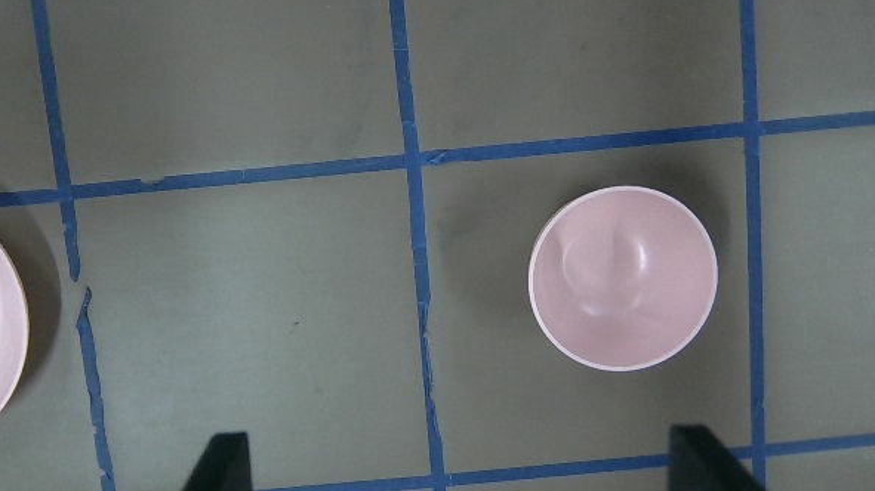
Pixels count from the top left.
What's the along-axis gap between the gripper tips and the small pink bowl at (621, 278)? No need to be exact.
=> Around 0.33 m forward.
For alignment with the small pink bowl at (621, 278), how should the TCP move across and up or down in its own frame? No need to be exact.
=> Move 0.14 m right and 0.03 m down.
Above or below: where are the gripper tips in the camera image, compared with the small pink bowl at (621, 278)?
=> The gripper tips appear below the small pink bowl at (621, 278) in the camera image.
